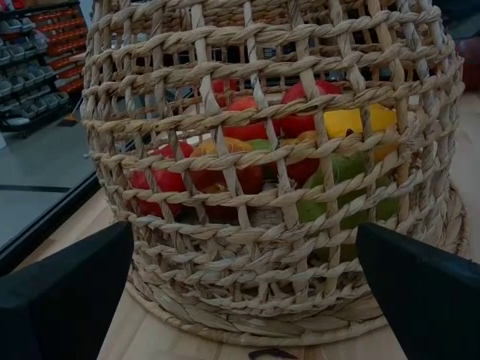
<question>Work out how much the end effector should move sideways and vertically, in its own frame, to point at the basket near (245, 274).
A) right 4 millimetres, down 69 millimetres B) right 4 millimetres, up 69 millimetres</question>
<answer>A</answer>
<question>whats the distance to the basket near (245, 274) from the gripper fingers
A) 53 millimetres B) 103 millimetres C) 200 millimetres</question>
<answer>B</answer>
